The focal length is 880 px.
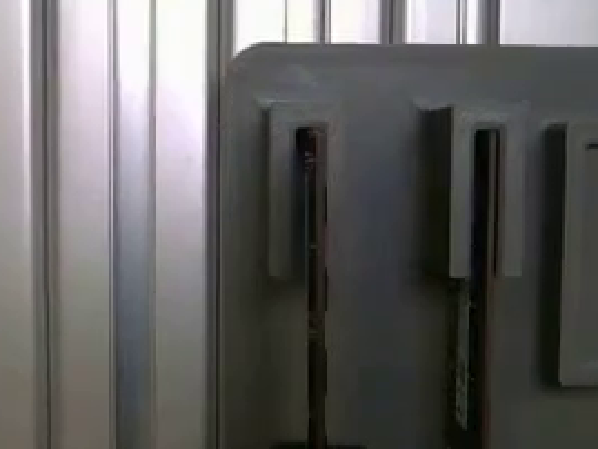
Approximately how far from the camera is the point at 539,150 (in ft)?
0.646

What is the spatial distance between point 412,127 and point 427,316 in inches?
1.67

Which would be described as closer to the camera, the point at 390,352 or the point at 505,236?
the point at 505,236

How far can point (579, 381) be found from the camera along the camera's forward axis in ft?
0.640

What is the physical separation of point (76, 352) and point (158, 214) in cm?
3.7

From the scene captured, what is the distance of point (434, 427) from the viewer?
0.202m

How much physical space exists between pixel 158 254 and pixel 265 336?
3.1 cm

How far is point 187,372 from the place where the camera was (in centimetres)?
20.4

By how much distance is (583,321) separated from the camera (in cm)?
19.6

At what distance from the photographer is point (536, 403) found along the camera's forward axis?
0.204 metres

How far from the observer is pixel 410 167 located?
19.6cm

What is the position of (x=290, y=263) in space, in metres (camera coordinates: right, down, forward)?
(-0.002, 0.009, 0.192)

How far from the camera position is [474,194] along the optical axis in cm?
17.9

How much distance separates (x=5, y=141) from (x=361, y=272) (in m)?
0.086

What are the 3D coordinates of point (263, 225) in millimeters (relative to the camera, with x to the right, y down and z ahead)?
(-8, 0, 193)

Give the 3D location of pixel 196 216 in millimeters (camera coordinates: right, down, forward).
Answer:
(-24, -2, 202)

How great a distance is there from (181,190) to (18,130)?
3.9 centimetres

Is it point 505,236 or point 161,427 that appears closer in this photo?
point 505,236

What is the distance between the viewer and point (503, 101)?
0.648 feet

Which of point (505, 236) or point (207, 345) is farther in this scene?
point (207, 345)

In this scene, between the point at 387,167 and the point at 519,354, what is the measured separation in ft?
0.172
